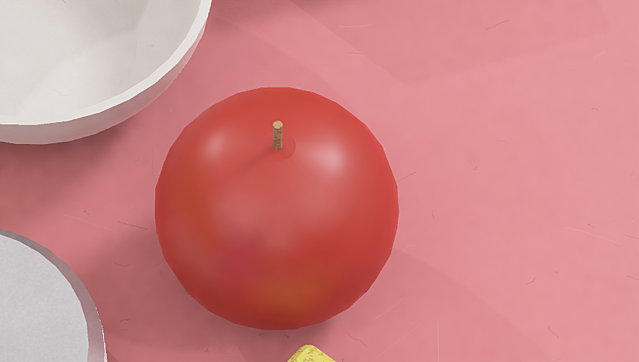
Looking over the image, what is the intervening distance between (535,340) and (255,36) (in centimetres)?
13.7

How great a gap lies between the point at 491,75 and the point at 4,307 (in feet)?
0.589

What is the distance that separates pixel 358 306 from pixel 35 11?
14.6 cm

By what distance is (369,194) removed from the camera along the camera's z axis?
52.6cm

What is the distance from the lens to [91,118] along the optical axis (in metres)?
0.557

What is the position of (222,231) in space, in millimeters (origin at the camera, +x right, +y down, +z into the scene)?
(-26, 14, 518)

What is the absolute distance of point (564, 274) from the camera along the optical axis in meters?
0.576

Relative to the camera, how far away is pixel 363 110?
1.988ft

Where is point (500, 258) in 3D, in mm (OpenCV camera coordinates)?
(54, 23, 578)

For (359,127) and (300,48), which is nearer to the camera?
(359,127)

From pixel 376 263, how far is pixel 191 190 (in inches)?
2.17

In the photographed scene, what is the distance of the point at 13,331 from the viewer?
52.1 centimetres

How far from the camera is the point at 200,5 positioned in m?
0.577

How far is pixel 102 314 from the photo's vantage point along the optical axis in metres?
0.564

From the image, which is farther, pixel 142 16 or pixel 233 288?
pixel 142 16

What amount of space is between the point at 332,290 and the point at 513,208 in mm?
85

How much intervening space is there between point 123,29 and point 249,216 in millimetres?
124

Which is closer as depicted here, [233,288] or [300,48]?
[233,288]

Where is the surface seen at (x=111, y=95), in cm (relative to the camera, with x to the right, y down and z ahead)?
(-6.5, -2.7, 60.2)

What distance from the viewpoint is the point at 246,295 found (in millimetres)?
524

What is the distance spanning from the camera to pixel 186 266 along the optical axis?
530 mm
